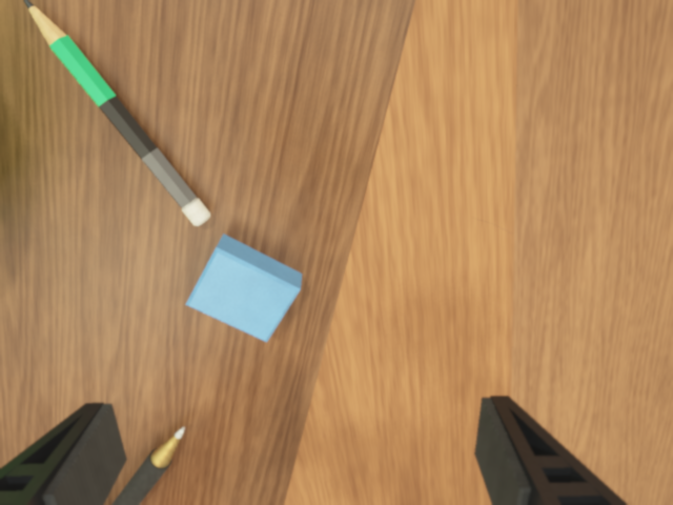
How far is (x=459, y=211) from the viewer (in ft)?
0.668

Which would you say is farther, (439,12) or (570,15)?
(570,15)

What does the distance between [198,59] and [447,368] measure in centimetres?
18.4

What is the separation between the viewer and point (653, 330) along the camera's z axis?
42.35 inches

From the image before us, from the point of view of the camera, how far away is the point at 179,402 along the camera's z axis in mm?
244

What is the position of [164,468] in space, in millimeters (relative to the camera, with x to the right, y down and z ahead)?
(-92, 116, 248)

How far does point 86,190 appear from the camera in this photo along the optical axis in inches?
7.71

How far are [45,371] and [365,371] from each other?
16.2 centimetres

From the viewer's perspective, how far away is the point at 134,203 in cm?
19.9

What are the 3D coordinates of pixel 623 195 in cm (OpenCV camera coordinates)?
(58.1, -11.6, 93.7)

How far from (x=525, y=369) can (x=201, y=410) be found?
1034 mm

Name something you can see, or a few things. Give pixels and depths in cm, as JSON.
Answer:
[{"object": "block", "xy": [245, 288], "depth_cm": 19.7}, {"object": "pencil", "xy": [119, 117], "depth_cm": 17.6}, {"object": "marker", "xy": [149, 472], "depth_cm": 24.7}]

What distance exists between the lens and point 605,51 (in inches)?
32.47

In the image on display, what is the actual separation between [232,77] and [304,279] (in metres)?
0.092

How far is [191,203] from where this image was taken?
7.53 inches

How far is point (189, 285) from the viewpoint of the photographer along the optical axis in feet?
0.707

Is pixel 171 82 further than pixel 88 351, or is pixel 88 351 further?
pixel 88 351

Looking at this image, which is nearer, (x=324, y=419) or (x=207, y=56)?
(x=207, y=56)
